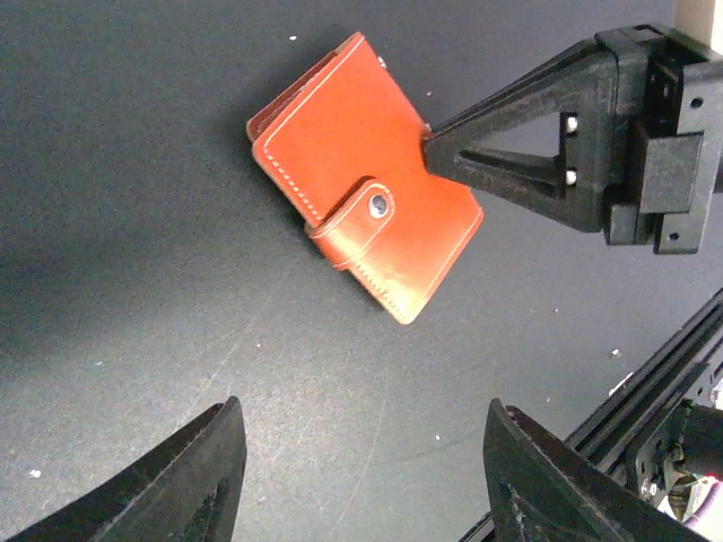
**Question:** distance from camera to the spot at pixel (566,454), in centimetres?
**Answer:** 6.8 cm

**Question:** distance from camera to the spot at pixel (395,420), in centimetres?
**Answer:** 21.6 cm

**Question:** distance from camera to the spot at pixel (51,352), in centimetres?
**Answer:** 13.3 cm

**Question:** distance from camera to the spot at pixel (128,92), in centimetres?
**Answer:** 14.5 cm

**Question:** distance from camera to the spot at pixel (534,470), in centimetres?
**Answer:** 6.8 cm

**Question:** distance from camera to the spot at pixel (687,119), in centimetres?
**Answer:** 13.0 cm

